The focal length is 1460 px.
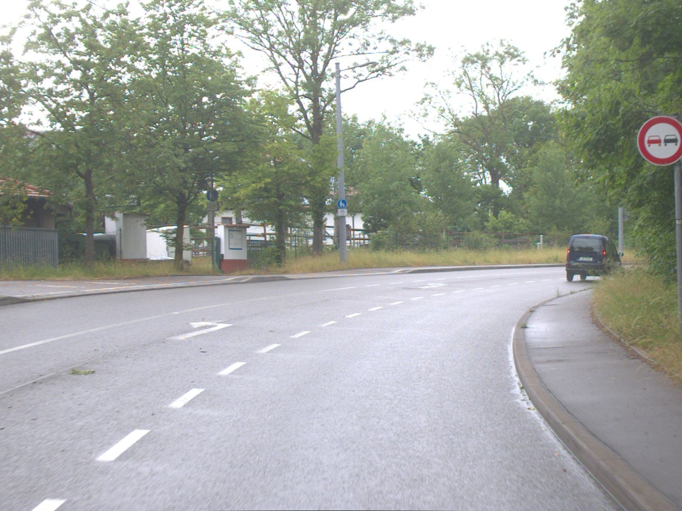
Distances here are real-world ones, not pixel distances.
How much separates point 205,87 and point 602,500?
3836cm

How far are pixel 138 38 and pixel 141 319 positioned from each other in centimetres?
1897

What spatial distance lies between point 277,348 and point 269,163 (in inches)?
1560

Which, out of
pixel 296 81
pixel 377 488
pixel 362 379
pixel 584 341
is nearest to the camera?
pixel 377 488

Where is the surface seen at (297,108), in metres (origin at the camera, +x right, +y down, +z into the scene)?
(-1.78, -5.96, 59.57)

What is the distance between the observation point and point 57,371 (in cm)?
1521

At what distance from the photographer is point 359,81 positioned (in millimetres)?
68717

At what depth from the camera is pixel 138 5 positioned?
41.4m

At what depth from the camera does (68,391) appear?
13.5 meters

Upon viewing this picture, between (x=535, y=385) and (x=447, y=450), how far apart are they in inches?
197

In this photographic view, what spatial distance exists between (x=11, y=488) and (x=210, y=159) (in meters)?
41.2

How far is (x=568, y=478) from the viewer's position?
9365 millimetres

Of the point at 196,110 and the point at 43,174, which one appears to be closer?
the point at 43,174

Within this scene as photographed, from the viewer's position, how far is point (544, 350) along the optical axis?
1883cm

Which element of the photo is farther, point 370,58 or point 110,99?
point 370,58

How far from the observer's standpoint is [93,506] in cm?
807

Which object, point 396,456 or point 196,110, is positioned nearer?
point 396,456

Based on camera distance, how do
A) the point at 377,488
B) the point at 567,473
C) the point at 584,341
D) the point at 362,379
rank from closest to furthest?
the point at 377,488
the point at 567,473
the point at 362,379
the point at 584,341

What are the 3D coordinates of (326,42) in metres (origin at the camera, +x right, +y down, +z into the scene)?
(-0.61, -8.76, 60.42)

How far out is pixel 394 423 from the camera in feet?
39.5

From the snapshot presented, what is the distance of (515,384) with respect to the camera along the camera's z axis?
51.5ft

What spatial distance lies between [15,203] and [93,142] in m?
3.26

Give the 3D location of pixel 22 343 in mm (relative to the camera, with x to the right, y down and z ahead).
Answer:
(-3977, 1097, 18205)
